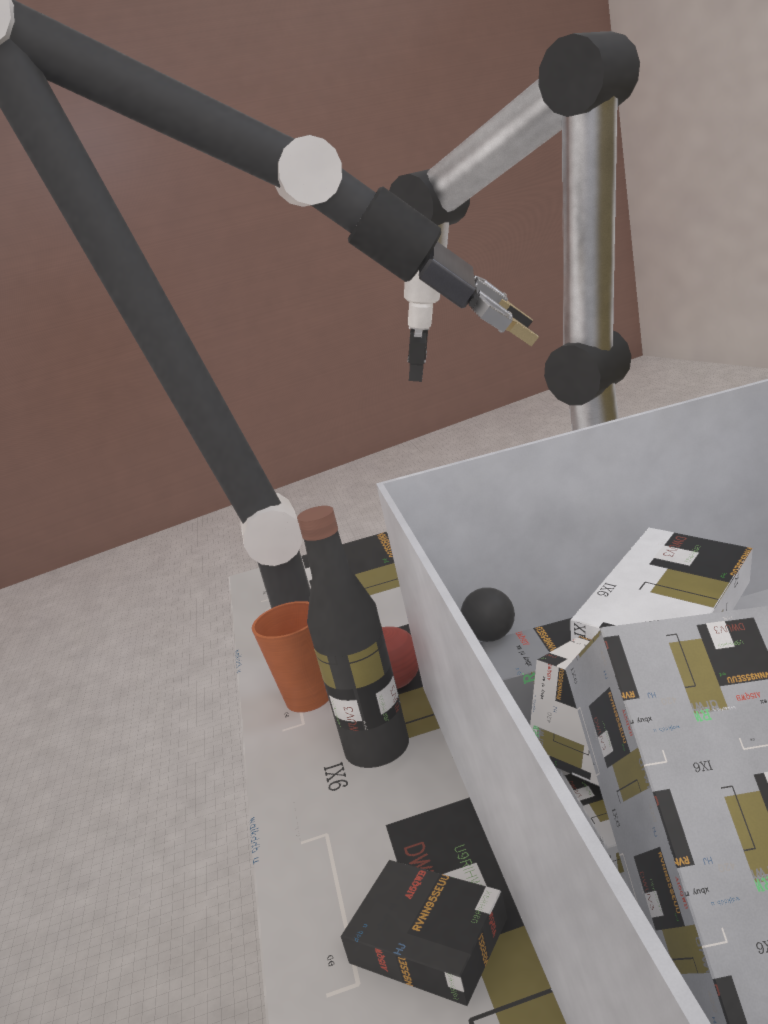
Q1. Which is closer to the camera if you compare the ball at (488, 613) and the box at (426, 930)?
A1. the box

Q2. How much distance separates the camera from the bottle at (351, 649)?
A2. 667 millimetres

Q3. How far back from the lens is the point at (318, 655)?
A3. 684 millimetres

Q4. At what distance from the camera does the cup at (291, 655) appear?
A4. 777 millimetres

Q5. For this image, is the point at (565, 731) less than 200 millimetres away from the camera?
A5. no

